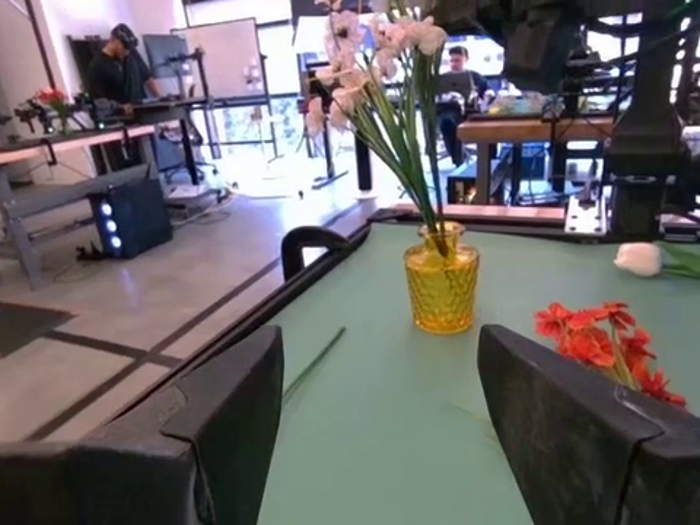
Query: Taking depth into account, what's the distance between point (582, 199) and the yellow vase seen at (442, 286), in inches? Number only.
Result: 17.6
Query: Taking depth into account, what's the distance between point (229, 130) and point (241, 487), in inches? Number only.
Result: 219.5
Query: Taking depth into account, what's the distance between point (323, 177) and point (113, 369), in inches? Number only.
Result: 128.3
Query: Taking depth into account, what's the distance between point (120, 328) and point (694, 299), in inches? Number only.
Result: 94.1
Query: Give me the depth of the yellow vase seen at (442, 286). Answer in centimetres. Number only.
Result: 45.3
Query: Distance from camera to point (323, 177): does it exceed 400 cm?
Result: Yes
